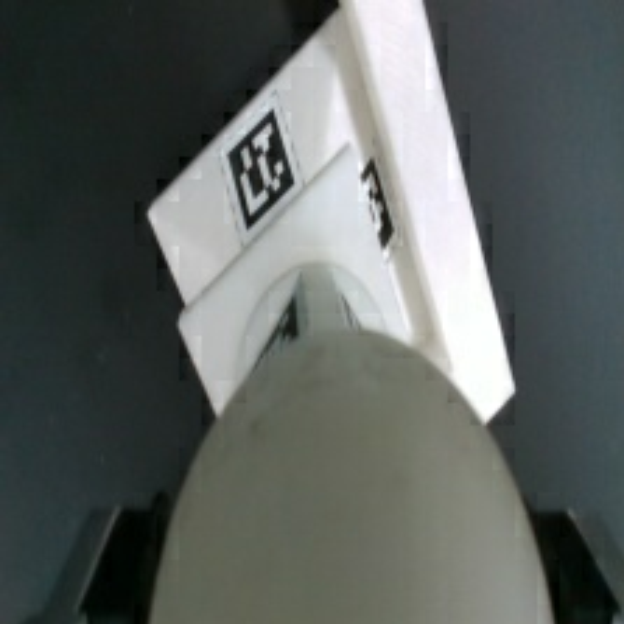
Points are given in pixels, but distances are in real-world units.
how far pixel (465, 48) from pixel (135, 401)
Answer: Roughly 163mm.
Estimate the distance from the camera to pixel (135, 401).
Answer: Around 195mm.
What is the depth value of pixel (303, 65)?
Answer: Pixel (303, 65) sits about 166mm away.
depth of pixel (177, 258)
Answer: Pixel (177, 258) sits about 173mm away.
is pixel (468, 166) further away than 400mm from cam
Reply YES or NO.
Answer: NO
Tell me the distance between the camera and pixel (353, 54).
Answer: It's about 166mm away.
